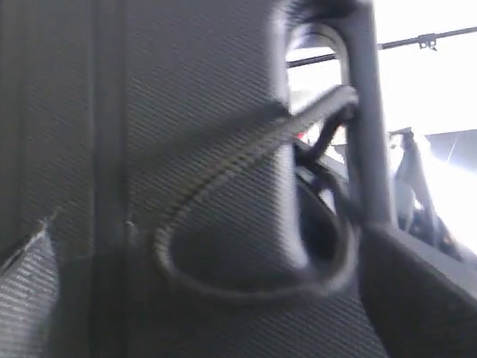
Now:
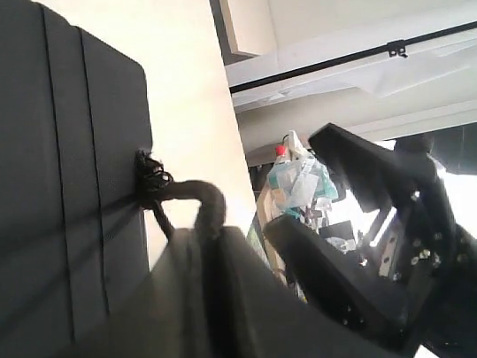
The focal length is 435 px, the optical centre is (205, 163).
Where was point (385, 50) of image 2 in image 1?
[414, 42]
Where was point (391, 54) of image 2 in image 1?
[422, 46]
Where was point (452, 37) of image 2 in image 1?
out of view
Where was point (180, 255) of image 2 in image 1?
on the gripper
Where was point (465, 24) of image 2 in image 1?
out of view
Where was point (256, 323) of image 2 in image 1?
on the gripper
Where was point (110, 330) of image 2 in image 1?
on the gripper
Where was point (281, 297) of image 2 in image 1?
on the gripper
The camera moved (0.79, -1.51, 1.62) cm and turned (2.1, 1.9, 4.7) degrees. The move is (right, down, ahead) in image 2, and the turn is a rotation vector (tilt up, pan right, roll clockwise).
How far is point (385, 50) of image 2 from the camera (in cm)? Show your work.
Match in image 1: (414, 42)
Lens distortion: small
With the camera's turn undone = (414, 42) rotated by (-2.1, -1.9, -4.7) degrees = (385, 45)
Disparity in y = 45 - 50 = -5 px, too small to triangulate
Depth by eye ~ 108.6 cm
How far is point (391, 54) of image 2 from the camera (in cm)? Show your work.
Match in image 1: (422, 46)
Lens distortion: small
With the camera's turn undone = (422, 46) rotated by (-2.1, -1.9, -4.7) degrees = (393, 48)
Disparity in y = 48 - 54 = -6 px, too small to triangulate
Depth by eye ~ 108.4 cm
